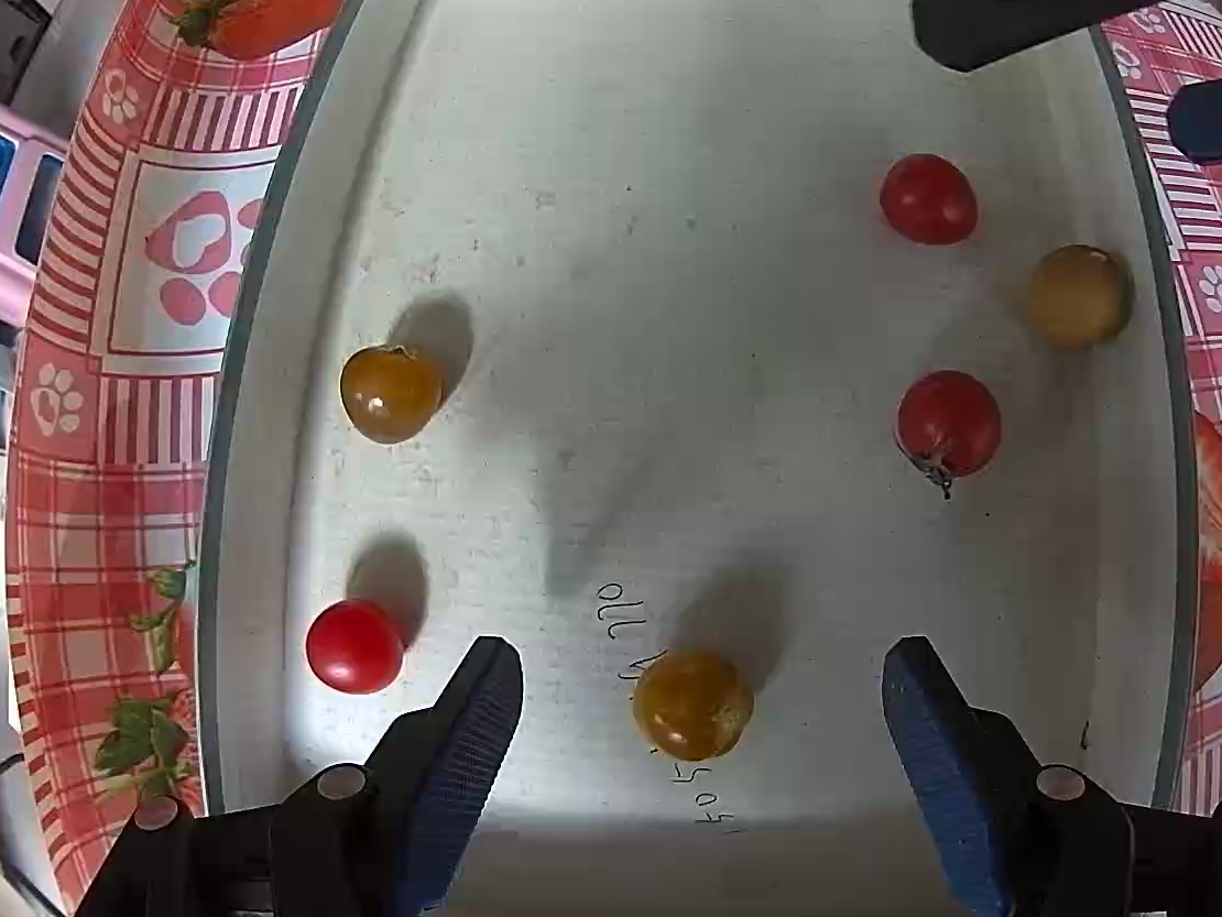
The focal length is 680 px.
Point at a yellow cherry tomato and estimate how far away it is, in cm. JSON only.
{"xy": [691, 700], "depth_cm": 12.4}
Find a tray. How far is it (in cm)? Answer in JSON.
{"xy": [599, 123], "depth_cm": 16.3}
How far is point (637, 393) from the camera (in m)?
0.152
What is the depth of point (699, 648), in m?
0.144
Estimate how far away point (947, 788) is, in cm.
8.2
